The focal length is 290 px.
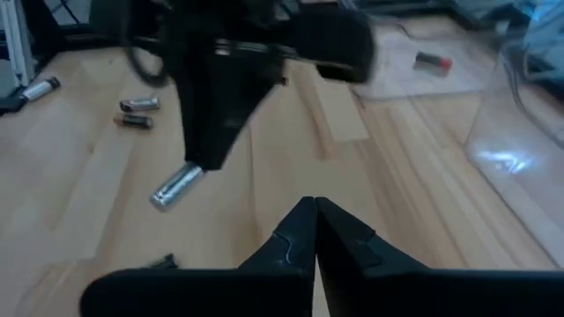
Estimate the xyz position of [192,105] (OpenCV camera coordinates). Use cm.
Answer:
(-5.9, -3.6, 18.4)

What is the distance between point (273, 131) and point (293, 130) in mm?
24

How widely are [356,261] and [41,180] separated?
36.4cm

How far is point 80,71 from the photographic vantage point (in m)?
0.459

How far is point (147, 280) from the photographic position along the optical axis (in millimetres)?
34

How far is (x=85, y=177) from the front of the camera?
0.302 meters

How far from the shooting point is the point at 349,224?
79 millimetres

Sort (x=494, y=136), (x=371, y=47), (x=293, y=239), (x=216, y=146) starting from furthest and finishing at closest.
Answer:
(x=494, y=136) → (x=216, y=146) → (x=371, y=47) → (x=293, y=239)

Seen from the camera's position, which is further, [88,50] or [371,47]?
[88,50]

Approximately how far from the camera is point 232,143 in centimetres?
19.7

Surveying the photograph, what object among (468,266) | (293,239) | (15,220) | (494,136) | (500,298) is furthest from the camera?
(494,136)

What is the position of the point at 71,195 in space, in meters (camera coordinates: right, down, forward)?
(-0.215, 0.035, 0.286)

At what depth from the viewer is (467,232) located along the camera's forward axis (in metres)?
0.241

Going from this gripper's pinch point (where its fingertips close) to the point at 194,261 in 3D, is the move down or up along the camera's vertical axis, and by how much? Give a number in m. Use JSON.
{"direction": "down", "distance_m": 0.064}

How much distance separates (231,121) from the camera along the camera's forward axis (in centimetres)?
18.4

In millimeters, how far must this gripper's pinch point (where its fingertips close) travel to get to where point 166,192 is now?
105

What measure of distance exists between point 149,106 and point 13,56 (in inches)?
10.15

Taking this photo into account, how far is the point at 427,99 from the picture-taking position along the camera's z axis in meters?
0.368

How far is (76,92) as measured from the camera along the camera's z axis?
0.418 m

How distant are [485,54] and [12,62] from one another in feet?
2.385

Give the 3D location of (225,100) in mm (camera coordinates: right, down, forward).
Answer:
(-36, -36, 174)

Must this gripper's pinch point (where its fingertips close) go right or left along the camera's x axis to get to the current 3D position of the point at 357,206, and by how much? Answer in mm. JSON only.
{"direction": "right", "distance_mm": 56}

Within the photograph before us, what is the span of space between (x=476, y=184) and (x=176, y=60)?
11.16 inches

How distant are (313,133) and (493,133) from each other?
0.204 m

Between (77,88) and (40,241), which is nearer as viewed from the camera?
(40,241)

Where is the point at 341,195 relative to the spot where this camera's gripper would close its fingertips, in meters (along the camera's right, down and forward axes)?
(0.044, 0.014, 0.163)

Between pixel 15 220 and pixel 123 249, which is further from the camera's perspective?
pixel 15 220
